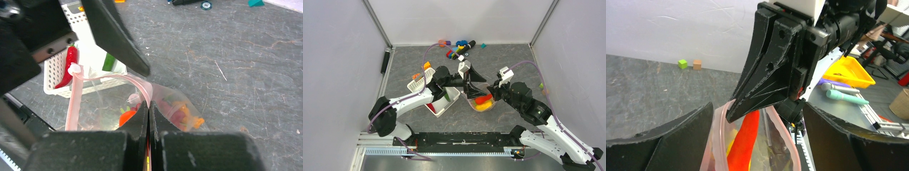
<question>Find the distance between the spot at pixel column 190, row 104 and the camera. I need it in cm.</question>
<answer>41.7 centimeters</answer>
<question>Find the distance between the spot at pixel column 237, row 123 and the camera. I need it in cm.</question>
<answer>38.9 centimeters</answer>
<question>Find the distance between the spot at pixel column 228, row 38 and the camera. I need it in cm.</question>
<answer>47.9 centimeters</answer>
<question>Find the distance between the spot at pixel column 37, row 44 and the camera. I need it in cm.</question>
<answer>13.7 centimeters</answer>
